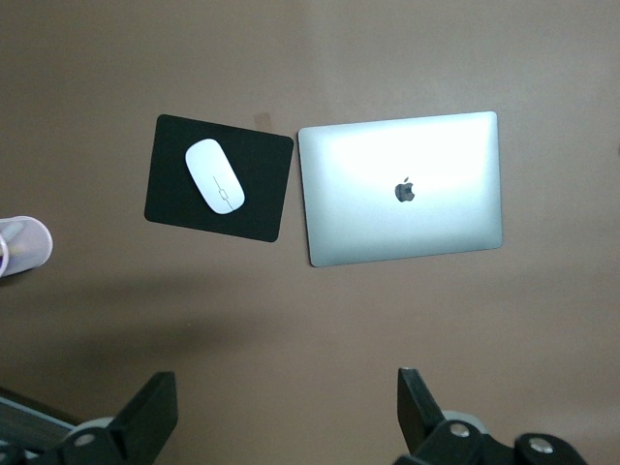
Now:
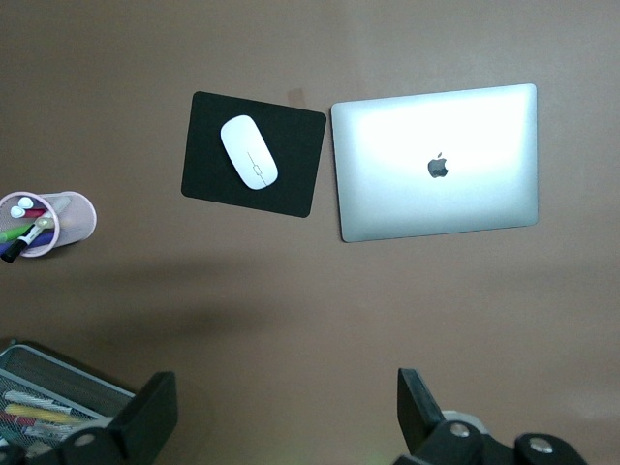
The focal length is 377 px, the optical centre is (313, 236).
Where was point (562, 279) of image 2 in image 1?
[526, 300]
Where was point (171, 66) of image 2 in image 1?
[134, 88]
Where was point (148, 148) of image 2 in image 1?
[109, 172]
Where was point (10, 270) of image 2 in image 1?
out of view
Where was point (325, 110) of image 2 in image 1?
[293, 135]
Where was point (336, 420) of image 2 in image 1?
[307, 450]
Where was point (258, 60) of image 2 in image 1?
[224, 84]
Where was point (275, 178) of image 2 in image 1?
[242, 203]
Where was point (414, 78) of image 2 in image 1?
[380, 105]
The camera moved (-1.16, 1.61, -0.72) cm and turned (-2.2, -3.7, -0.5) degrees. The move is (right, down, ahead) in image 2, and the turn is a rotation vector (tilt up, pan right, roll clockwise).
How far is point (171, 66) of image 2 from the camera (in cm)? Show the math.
In image 1: (134, 88)
Lens distortion: small
Corrected for the turn = (134, 88) rotated by (2.2, 3.7, 0.5) degrees = (162, 74)
Disparity in x = 162 - 171 = -9 px, too small to triangulate
Estimated depth ~ 56.4 cm
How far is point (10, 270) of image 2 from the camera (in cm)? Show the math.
In image 1: out of view, so can't triangulate
Estimated depth ~ 62.3 cm
